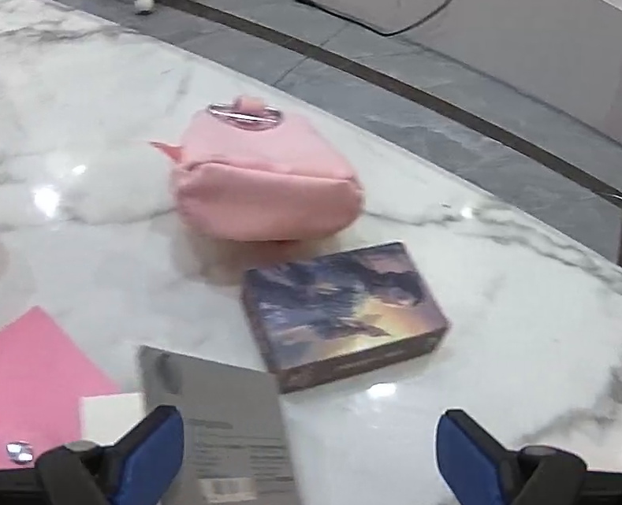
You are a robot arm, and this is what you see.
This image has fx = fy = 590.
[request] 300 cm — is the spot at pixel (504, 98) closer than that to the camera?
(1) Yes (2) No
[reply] (1) Yes
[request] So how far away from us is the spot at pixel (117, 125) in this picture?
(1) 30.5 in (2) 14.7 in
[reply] (2) 14.7 in
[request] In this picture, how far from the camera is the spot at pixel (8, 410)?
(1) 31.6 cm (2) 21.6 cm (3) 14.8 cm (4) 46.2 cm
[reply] (2) 21.6 cm
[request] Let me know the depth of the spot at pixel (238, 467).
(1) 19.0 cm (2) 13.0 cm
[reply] (1) 19.0 cm
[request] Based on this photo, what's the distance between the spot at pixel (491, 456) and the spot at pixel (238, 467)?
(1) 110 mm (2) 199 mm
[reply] (1) 110 mm
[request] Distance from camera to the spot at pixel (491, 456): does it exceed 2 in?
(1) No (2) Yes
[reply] (2) Yes
